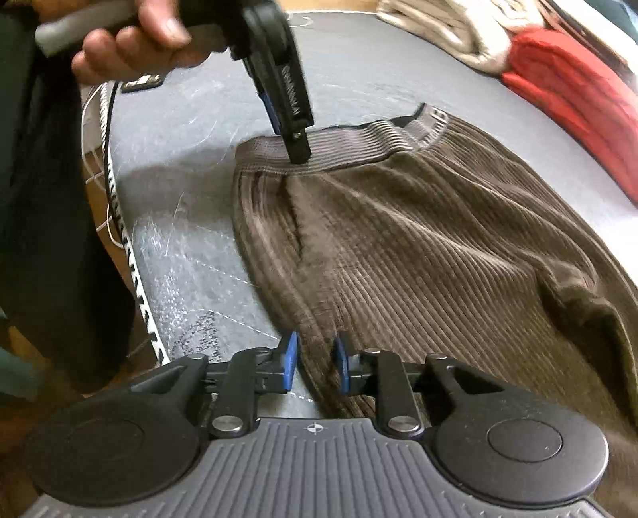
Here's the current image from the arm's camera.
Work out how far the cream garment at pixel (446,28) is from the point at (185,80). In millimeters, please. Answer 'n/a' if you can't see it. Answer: ~827 mm.
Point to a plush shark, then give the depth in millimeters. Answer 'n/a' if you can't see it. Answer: n/a
